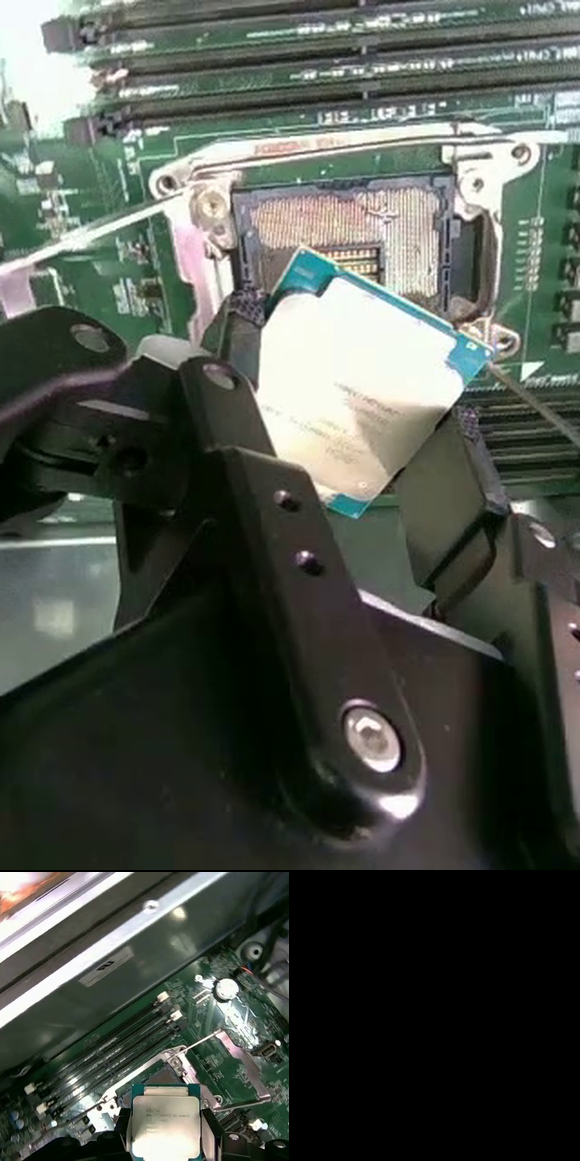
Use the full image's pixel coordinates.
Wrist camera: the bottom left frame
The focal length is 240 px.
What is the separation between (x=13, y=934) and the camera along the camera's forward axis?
0.264 metres

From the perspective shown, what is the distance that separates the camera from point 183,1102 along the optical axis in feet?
0.478

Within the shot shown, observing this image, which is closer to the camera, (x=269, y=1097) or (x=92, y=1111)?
(x=269, y=1097)

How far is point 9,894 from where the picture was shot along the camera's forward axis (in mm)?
263

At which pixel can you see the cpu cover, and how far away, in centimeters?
(237, 1053), 16.8 centimeters

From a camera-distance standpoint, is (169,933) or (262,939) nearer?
(169,933)

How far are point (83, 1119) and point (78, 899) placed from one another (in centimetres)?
22.9

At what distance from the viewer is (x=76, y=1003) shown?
0.469 ft

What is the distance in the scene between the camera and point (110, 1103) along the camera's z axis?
0.709ft

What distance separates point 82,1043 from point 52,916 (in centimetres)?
14.7

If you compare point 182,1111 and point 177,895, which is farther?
point 182,1111

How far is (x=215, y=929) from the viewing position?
189 mm

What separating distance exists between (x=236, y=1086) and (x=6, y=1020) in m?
0.198

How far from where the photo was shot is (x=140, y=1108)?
0.147 metres

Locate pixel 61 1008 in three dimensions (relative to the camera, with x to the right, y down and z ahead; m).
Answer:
(-0.047, -0.005, 0.135)

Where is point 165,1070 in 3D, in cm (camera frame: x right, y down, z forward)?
(2.0, 4.9, 21.7)

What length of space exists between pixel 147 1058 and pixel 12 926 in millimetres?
207

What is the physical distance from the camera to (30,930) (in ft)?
0.864
